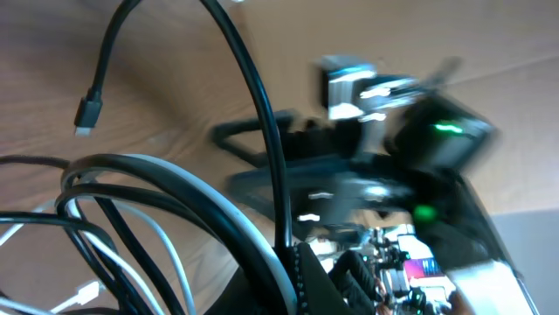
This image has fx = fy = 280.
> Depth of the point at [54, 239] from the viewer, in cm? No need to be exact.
About 30 centimeters
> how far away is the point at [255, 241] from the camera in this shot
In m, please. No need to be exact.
About 0.07 meters
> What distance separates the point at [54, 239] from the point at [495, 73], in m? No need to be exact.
About 0.97 meters
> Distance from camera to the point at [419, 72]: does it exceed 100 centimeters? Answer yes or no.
No
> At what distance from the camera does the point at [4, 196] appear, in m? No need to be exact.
About 0.27 meters
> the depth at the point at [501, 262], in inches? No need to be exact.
About 11 inches
